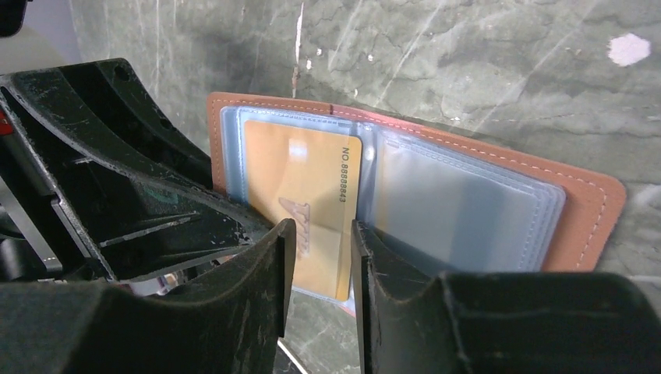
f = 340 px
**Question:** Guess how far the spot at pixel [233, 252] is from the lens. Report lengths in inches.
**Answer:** 6.4 inches

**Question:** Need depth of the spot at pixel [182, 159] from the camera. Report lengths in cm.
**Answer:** 17.2 centimeters

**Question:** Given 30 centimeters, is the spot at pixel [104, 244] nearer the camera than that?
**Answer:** yes

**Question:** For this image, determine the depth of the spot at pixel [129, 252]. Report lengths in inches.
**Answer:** 6.4 inches

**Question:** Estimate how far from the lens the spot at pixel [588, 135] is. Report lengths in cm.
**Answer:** 8.6 centimeters

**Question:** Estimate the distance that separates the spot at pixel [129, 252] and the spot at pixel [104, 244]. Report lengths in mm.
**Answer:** 13 millimeters

